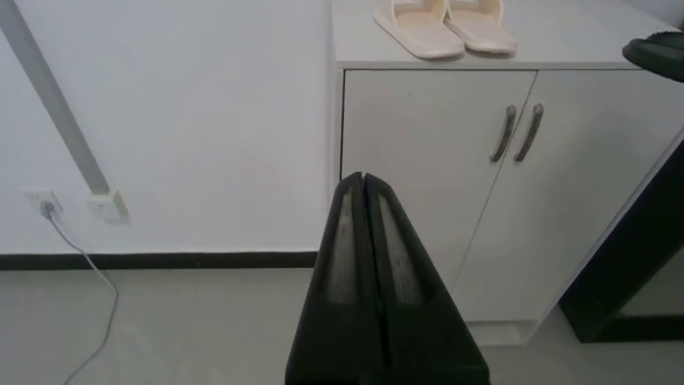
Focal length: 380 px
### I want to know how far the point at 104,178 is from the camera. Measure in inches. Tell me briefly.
Relative to the camera, the point at 104,178 sits at a depth of 31.7 inches.

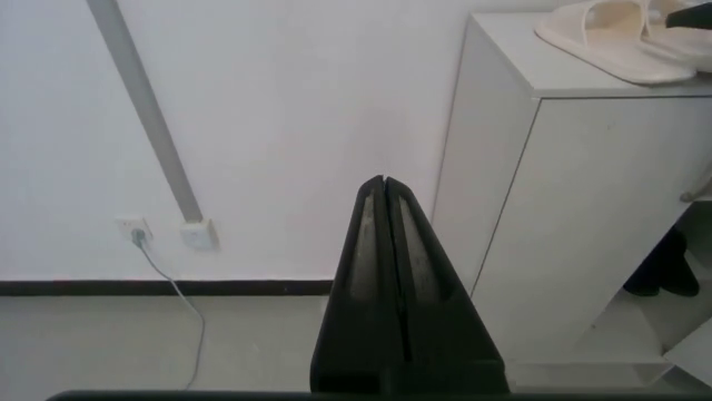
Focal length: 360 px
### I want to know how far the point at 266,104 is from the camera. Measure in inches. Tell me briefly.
Relative to the camera, the point at 266,104 sits at a depth of 23.6 inches.

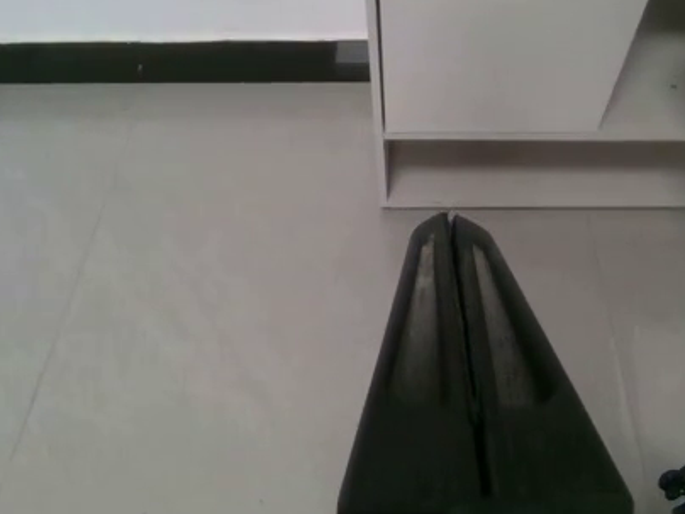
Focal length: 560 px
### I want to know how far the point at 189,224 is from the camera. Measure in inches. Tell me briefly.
Relative to the camera, the point at 189,224 sits at a depth of 27.0 inches.

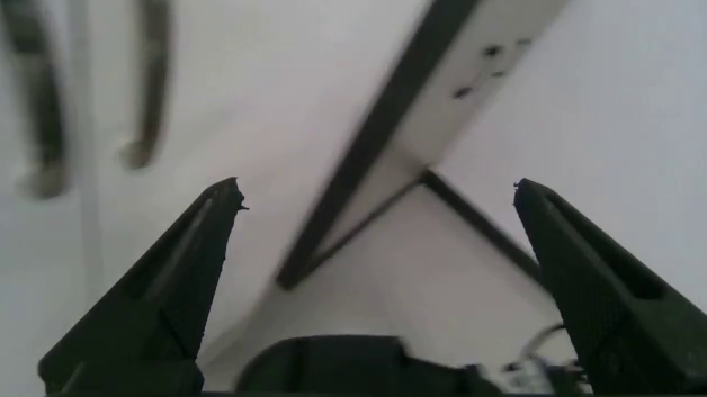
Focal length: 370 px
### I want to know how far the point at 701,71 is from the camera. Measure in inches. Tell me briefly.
Relative to the camera, the point at 701,71 sits at a depth of 26.7 inches.

